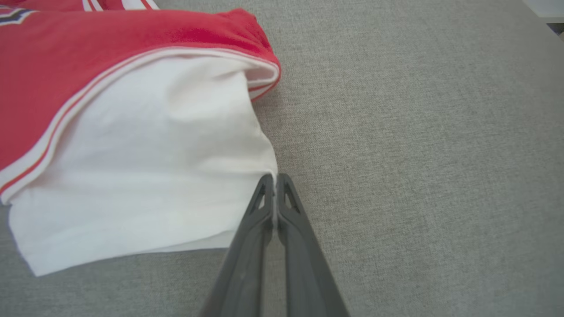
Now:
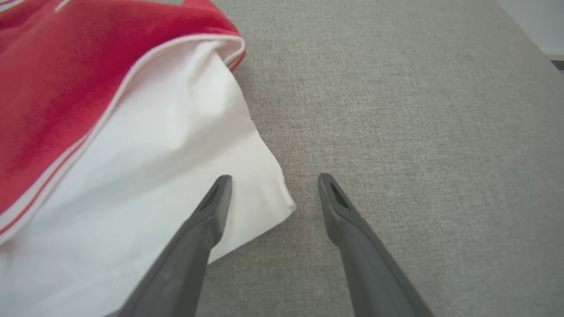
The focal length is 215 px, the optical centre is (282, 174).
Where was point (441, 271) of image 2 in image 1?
[427, 148]
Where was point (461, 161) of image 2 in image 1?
[438, 68]
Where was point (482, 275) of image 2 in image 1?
[462, 150]
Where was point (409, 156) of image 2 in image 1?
[394, 66]
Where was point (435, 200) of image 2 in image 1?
[418, 97]
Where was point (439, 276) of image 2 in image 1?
[426, 152]
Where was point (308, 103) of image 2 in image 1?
[305, 32]
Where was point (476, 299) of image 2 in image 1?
[459, 168]
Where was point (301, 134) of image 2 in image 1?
[301, 54]
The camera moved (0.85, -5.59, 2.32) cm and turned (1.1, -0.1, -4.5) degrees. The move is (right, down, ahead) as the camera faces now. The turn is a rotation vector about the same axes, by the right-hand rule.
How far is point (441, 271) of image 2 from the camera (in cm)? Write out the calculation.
Same point in image 1: (427, 148)
Lens distortion: small
With the camera's turn undone = (427, 148) rotated by (-1.1, 0.1, 4.5) degrees = (429, 164)
Parallax in y = 164 - 271 = -107 px
Pixels from centre = 164 - 174 = -10 px
Depth = (focal length * move down - pixels from centre * move ahead) / parallax = (215 * (-5.59) - (-10) * 2.32) / (-107) = (-1201.85 - (-23.2)) / (-107) = -1178.65 / (-107) = 11.0 cm
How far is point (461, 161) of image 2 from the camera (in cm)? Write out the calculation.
Same point in image 1: (438, 68)
Lens distortion: small
With the camera's turn undone = (438, 68) rotated by (-1.1, 0.1, 4.5) degrees = (445, 85)
Parallax in y = 85 - 161 = -76 px
Pixels from centre = 85 - 174 = -89 px
Depth = (focal length * move down - pixels from centre * move ahead) / parallax = (215 * (-5.59) - (-89) * 2.32) / (-76) = (-1201.85 - (-206.48)) / (-76) = -995.37 / (-76) = 13.1 cm
